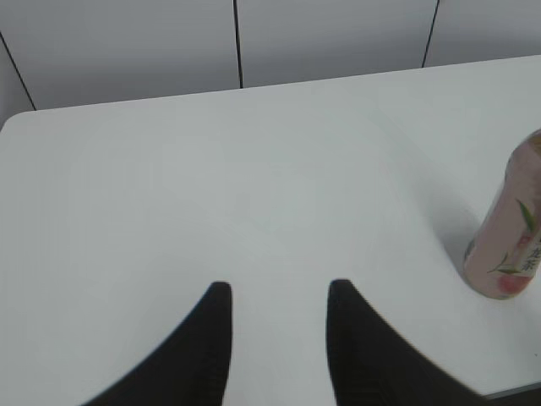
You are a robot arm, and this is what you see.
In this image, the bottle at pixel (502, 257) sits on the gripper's right.
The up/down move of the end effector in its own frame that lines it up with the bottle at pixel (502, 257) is 12.1 cm down.
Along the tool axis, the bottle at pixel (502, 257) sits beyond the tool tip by 24.0 cm.
